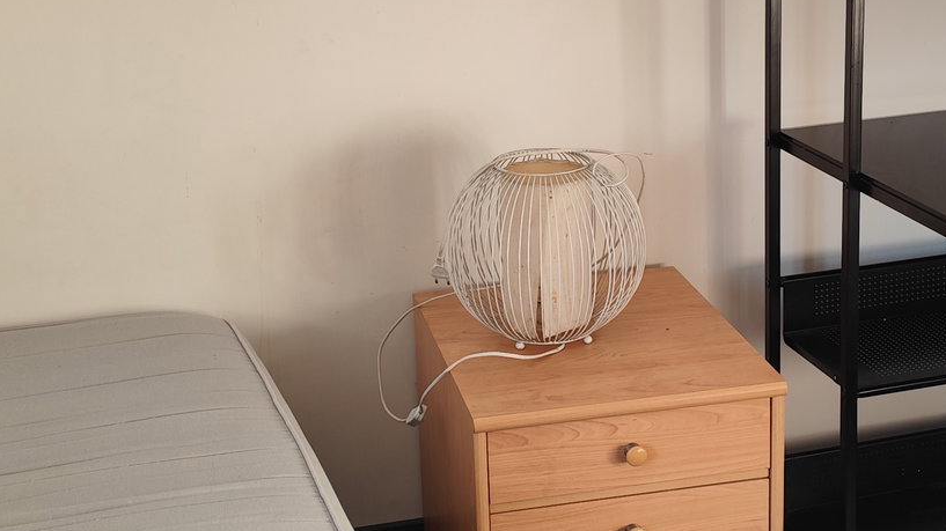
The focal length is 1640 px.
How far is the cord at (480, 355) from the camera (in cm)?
258.9
